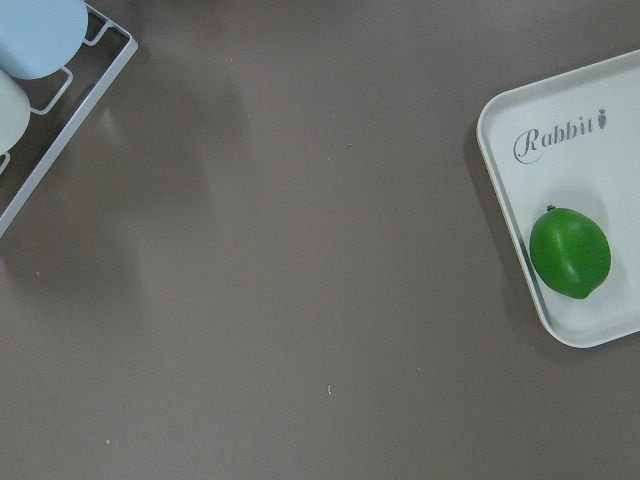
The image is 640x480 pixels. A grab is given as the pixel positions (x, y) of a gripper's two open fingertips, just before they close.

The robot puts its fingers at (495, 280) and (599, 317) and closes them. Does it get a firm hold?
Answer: No

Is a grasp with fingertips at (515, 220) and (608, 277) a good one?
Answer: Yes

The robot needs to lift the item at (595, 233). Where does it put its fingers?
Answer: [[551, 197], [566, 307]]

